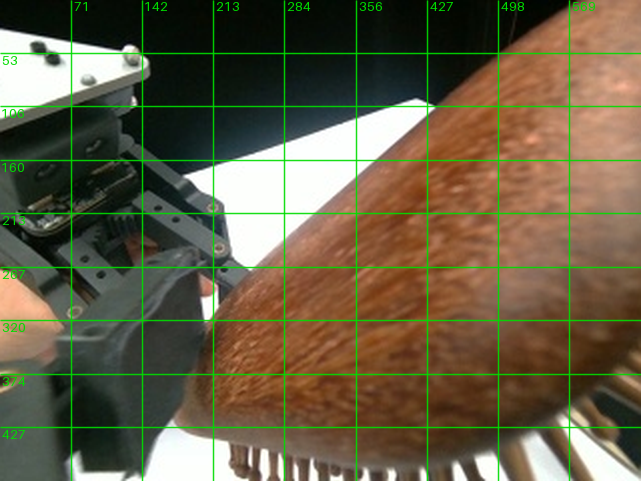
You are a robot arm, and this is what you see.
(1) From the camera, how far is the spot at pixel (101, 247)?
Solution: 177 millimetres
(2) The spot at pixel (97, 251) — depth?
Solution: 172 millimetres
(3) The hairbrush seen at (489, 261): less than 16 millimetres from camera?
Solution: no
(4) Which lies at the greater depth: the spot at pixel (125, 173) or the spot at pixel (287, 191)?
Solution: the spot at pixel (287, 191)
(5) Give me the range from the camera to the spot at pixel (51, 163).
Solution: 153 millimetres
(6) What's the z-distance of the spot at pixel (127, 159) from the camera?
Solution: 193 millimetres
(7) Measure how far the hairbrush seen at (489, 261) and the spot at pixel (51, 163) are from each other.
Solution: 160 millimetres
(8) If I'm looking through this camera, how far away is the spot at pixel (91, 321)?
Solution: 65 millimetres
